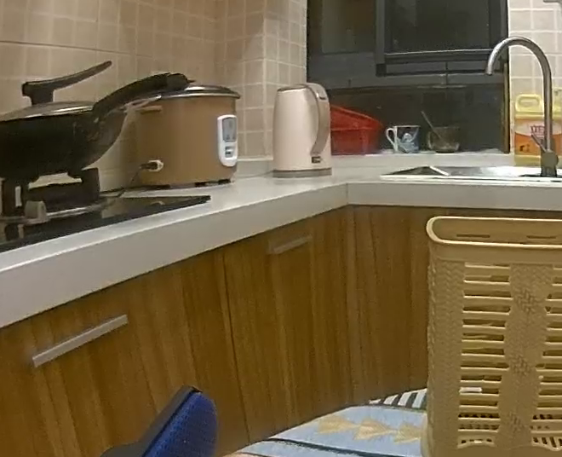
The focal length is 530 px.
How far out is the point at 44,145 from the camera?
2.451 feet

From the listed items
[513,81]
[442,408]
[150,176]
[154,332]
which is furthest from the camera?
[513,81]

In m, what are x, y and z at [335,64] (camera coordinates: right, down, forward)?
(0.173, -0.570, 1.763)

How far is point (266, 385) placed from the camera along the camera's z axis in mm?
883

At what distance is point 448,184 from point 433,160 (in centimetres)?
50.7

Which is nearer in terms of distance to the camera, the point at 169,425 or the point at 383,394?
the point at 169,425

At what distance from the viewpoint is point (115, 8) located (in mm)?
1239

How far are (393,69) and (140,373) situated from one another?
4.502ft

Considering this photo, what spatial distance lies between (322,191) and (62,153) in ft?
1.655

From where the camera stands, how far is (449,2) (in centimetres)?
154.8

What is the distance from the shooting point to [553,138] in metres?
1.269

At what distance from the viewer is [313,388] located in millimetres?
1048

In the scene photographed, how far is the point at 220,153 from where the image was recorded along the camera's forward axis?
124.0 cm

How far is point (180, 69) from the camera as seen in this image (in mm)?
1491

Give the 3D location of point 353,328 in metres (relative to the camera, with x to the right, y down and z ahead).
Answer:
(0.166, 0.233, 1.198)

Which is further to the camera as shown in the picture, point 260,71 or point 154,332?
point 260,71

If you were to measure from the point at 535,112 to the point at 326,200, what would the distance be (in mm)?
757
